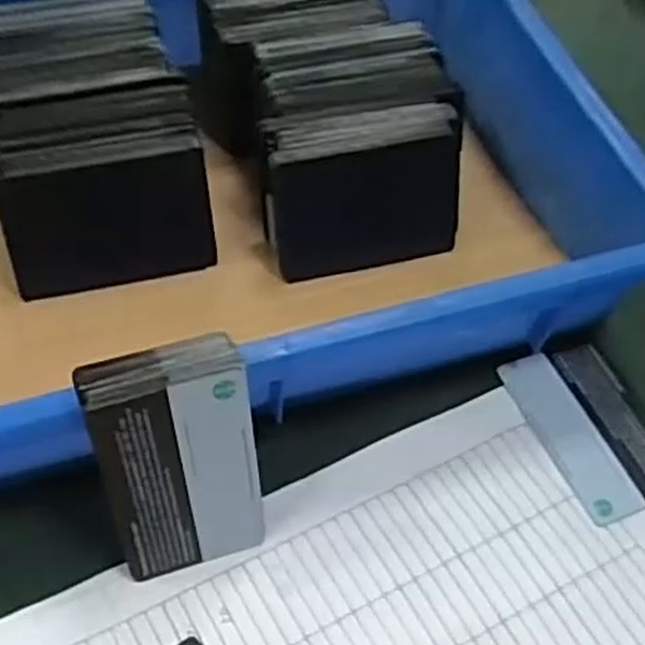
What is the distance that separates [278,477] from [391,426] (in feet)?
0.187

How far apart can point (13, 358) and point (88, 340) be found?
0.108 ft

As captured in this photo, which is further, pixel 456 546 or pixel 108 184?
pixel 108 184

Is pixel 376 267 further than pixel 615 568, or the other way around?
pixel 376 267

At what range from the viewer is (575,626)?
317 mm

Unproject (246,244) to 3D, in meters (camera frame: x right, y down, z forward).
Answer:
(-0.036, -0.034, 0.414)

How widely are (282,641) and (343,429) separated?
0.322 feet

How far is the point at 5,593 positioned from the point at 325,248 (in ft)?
0.677

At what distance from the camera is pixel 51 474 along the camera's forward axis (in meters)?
0.315

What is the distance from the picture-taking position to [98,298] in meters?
0.389

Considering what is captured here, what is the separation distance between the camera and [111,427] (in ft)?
0.894

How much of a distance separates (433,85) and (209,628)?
26.3 centimetres

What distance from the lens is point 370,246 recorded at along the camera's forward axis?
0.412 meters

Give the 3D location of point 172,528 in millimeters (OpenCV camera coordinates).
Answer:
(-56, 77, 303)

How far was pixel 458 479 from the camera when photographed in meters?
0.353

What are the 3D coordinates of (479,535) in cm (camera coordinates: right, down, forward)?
(6.4, 8.7, 33.7)

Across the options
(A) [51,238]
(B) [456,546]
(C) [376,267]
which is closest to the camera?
(B) [456,546]

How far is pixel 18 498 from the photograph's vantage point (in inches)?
12.23

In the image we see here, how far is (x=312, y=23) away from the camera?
0.441m

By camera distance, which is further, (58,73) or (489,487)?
(58,73)

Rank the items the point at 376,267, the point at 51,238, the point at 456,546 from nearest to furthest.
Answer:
the point at 456,546 → the point at 51,238 → the point at 376,267

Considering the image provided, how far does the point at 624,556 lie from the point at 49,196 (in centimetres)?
28.2

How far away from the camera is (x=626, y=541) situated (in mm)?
343
